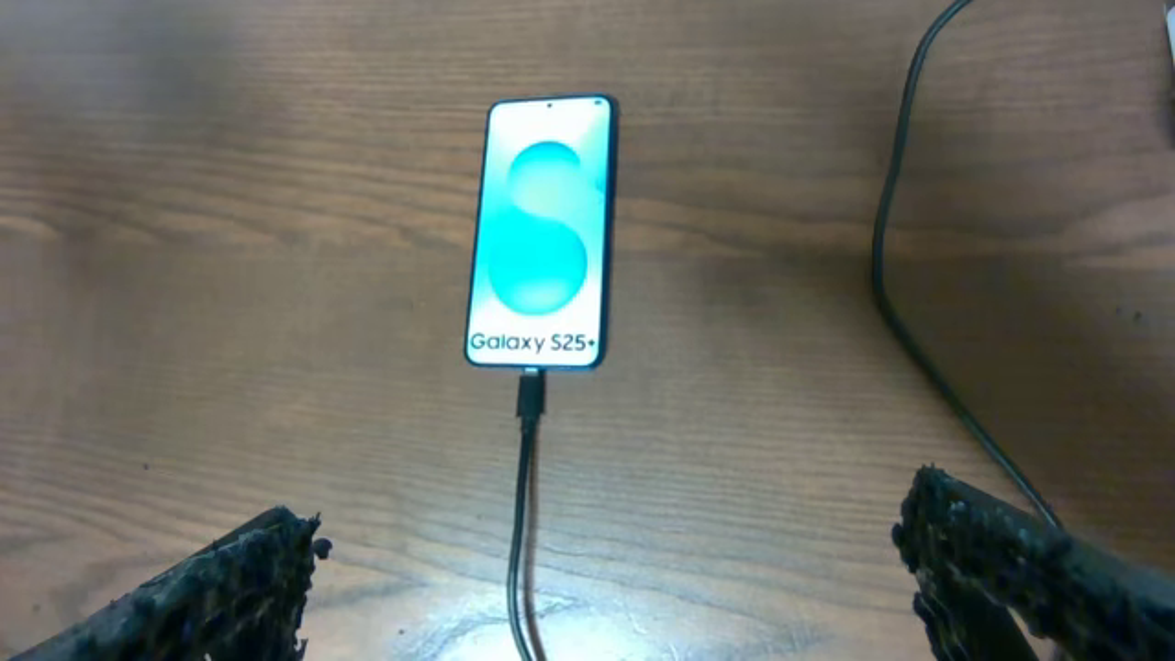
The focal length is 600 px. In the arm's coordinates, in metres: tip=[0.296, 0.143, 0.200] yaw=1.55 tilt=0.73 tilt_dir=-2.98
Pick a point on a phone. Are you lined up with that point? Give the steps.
Phone: pixel (537, 327)
Where the gripper would land if lowered straight down: (649, 516)
Gap right in the image ≈ -0.057 m
Gap up in the image ≈ 0.096 m
Image right, in the arm's axes = (cos(yaw), sin(yaw)) = (cos(1.55), sin(1.55)) = (0.021, 1.000)
Image up, in the arm's axes = (-sin(yaw), cos(yaw)) = (-1.000, 0.021)
Move = gap right * image right + gap up * image up = -0.057 * (0.021, 1.000) + 0.096 * (-1.000, 0.021) = (-0.097, -0.055) m
New position = tip + move = (0.296, 0.143) + (-0.097, -0.055) = (0.199, 0.088) m
Distance to move = sqrt((-0.097)^2 + (-0.055)^2) = 0.112 m
Lined up (within 0.02 m)? 0.112 >= 0.02, so no
